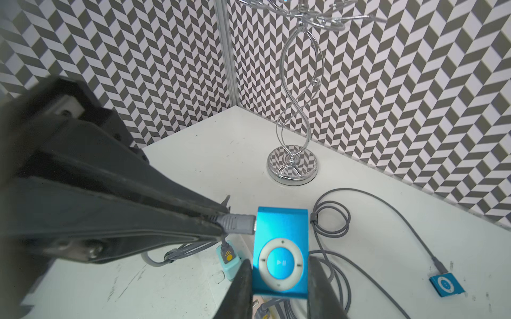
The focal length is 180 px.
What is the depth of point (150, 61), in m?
0.54
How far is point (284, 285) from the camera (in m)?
0.09
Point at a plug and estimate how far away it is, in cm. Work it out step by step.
Position in the image: (237, 222)
Opposite edges: (218, 223), (255, 224)
Size in the image = sqrt((255 - 218)**2 + (224 - 223)**2) = 37 px
Actual size ~ 2.3 cm
Depth = focal length * actual size / size in the image = 180 * 2.3 / 37 = 11.2 cm
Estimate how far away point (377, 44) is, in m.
0.38
